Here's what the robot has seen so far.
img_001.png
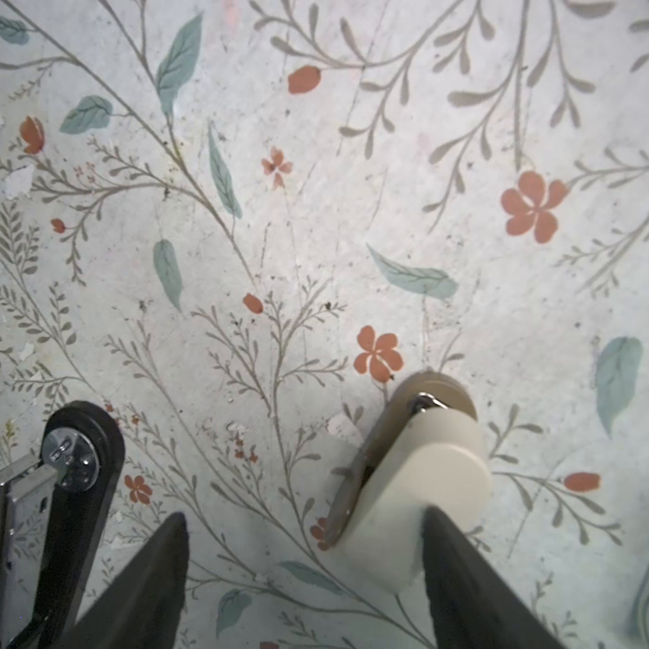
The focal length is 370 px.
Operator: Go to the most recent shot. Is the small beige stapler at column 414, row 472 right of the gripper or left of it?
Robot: right
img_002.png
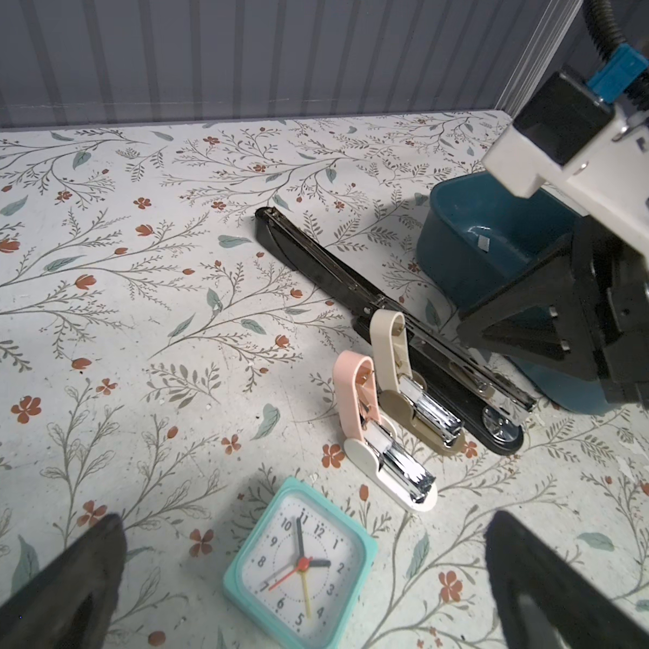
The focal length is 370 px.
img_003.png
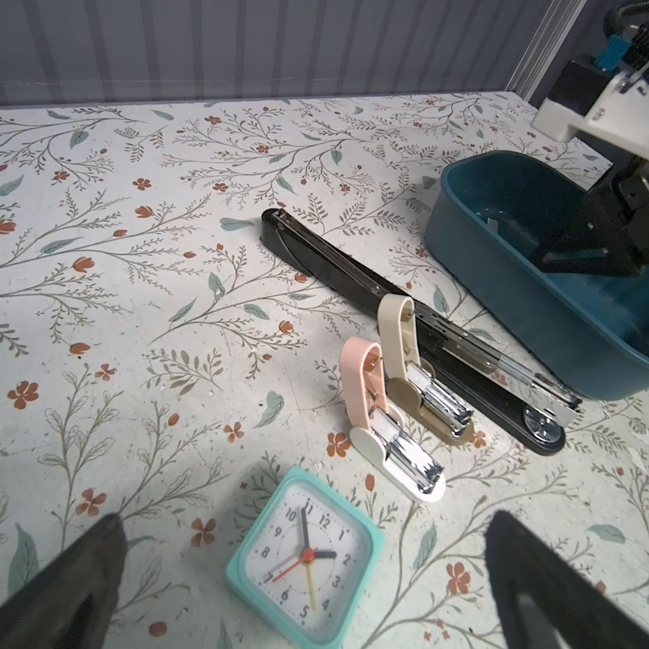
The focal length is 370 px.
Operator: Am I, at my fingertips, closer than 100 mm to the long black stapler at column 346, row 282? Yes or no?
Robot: no
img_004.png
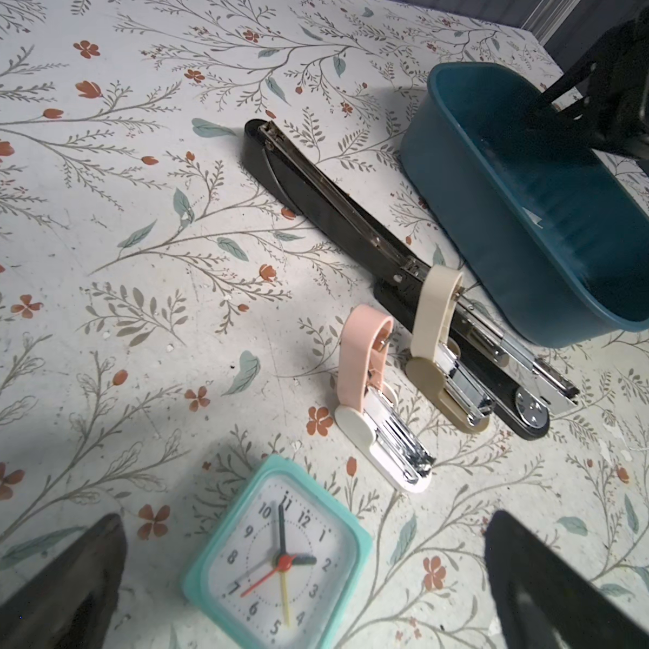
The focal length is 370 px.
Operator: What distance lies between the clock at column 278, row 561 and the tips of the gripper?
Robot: about 70 mm
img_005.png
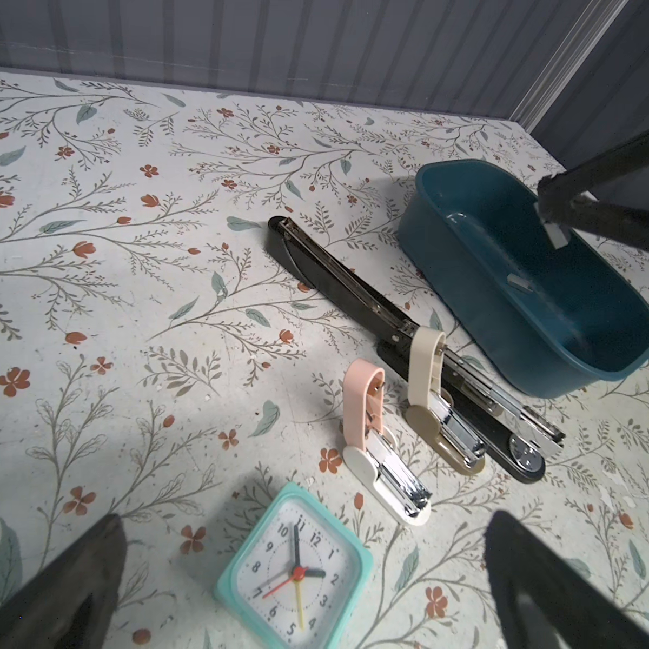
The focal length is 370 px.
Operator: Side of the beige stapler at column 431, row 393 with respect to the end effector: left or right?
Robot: right
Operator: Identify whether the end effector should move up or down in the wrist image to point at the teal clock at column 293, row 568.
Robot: down
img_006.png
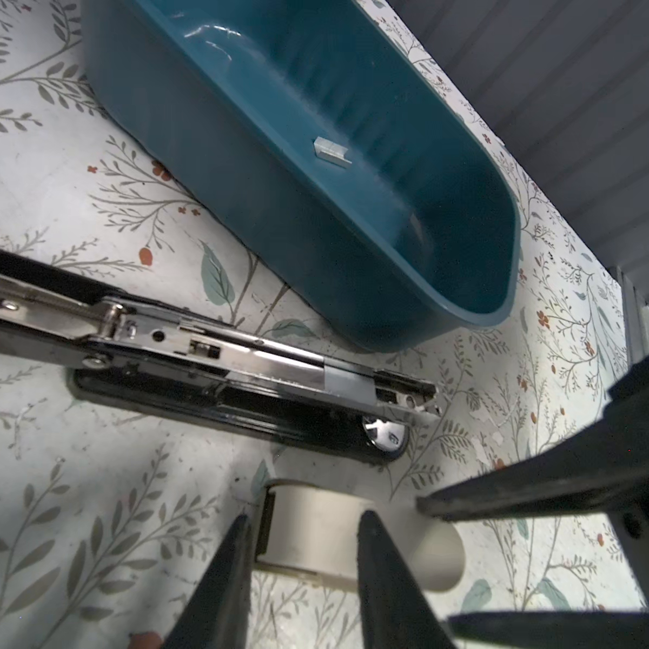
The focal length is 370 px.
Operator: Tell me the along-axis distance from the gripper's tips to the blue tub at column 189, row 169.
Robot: about 118 mm
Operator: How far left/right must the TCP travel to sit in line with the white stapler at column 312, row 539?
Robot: right 4 mm
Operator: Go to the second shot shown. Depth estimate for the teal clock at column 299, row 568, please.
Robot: about 183 mm
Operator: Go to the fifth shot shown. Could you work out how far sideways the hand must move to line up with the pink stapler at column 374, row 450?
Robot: right 47 mm
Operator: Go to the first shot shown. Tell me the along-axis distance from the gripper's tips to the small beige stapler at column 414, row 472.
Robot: about 6 mm
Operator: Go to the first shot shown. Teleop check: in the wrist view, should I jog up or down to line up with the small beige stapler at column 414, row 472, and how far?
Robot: up 14 mm
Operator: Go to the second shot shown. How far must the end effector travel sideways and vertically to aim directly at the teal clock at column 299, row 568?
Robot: left 1 mm and down 96 mm
